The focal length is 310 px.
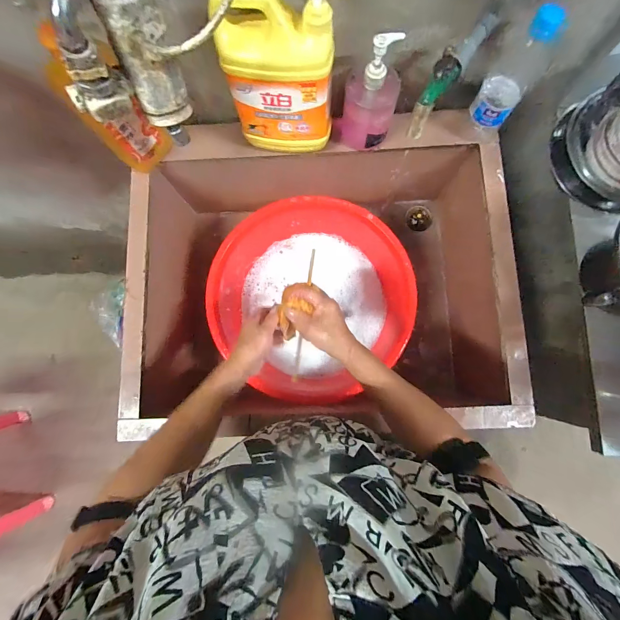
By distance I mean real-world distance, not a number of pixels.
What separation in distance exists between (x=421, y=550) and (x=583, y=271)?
53.8 cm

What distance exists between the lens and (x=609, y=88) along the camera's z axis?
464 millimetres

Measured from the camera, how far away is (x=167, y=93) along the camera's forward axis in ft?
1.22

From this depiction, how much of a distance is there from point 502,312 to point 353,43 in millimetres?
467

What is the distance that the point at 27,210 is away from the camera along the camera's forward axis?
1.27 meters

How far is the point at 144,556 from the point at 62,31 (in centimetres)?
45.2

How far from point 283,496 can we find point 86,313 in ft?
5.93

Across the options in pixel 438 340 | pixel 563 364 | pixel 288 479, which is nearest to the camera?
pixel 288 479

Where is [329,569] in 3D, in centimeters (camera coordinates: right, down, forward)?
(1.2, 16.1, 19.2)

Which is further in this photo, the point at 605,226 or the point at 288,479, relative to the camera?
the point at 605,226

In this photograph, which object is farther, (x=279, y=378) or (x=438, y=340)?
(x=438, y=340)

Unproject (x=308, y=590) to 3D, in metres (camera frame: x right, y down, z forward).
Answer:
(-0.001, 0.172, 0.189)

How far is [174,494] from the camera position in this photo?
26.2cm

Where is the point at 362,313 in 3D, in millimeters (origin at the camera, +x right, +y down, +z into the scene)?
(116, 9, 688)

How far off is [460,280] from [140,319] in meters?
0.64

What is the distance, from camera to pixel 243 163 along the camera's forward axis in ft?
2.19

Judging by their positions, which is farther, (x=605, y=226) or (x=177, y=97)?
(x=605, y=226)

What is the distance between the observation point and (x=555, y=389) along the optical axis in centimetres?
58.7

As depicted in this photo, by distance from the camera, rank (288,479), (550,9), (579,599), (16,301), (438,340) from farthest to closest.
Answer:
1. (16,301)
2. (438,340)
3. (550,9)
4. (288,479)
5. (579,599)

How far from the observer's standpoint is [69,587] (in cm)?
22.2

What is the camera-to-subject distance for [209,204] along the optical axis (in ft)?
2.31

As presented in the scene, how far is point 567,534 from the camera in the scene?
0.782 feet

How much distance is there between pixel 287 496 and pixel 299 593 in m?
0.06
